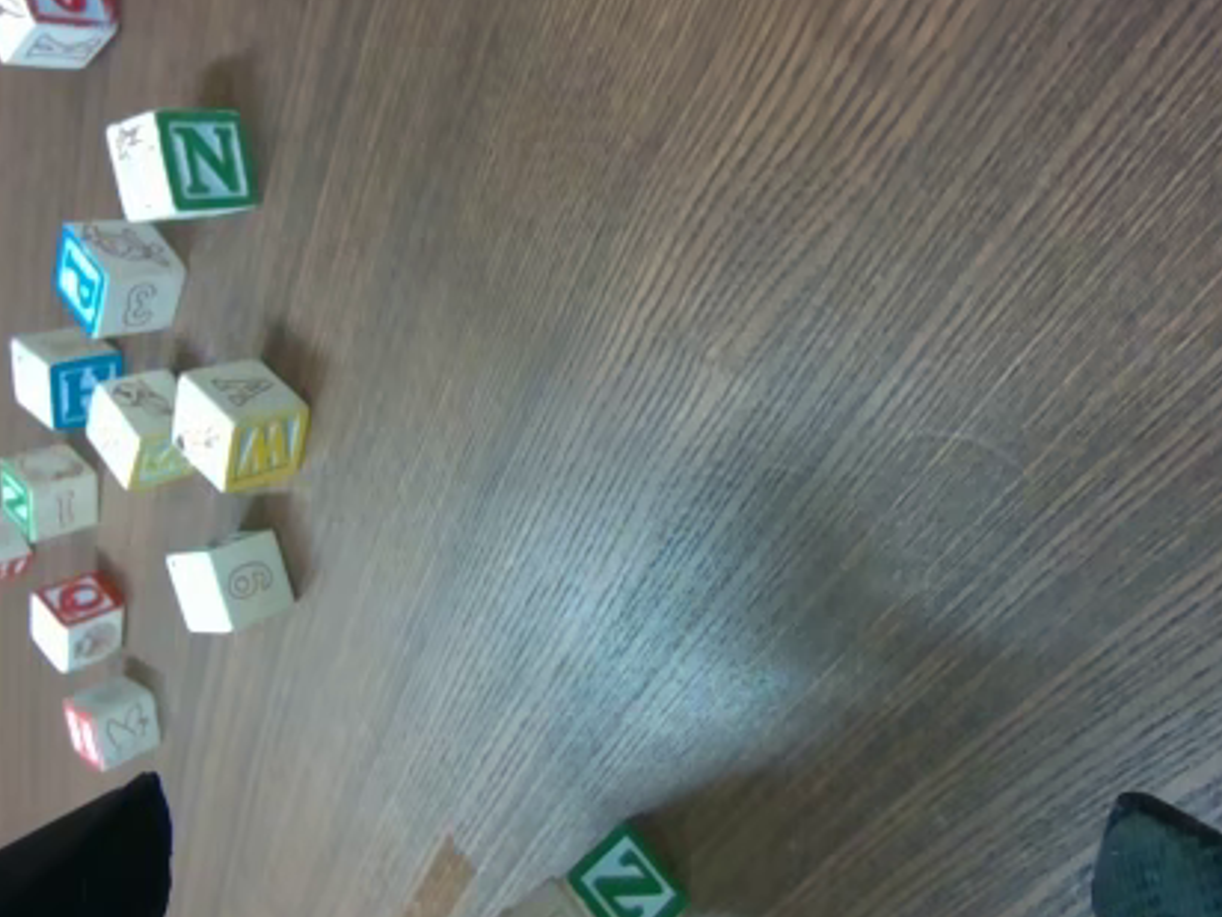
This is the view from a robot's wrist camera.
Width-wise, the yellow-faced cube seen at 238,428 comes in at 4.4 cm.
From the topmost cube seen at 45,7 to the yellow-faced cube seen at 238,428 it is 15.7 cm.
